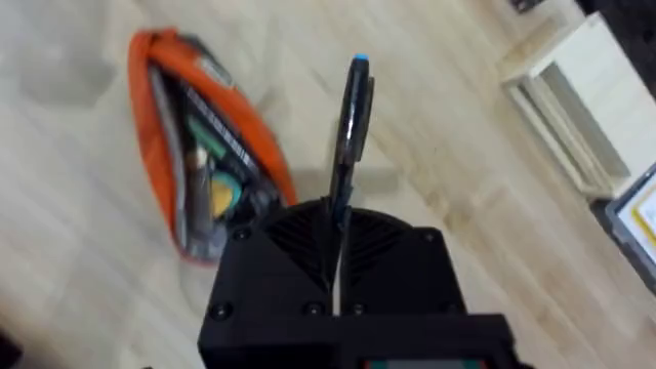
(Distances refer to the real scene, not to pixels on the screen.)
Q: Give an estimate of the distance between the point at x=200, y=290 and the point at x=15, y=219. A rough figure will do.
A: Approx. 7 inches
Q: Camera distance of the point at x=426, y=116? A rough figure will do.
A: Approx. 17 inches
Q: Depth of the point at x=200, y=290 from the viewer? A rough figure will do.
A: Approx. 16 inches
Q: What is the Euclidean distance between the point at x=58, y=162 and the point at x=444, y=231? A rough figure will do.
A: Approx. 16 inches
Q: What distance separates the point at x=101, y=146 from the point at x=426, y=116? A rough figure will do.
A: Approx. 14 inches
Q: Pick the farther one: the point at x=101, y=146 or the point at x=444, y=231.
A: The point at x=444, y=231
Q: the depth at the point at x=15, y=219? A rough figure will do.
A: Approx. 14 inches
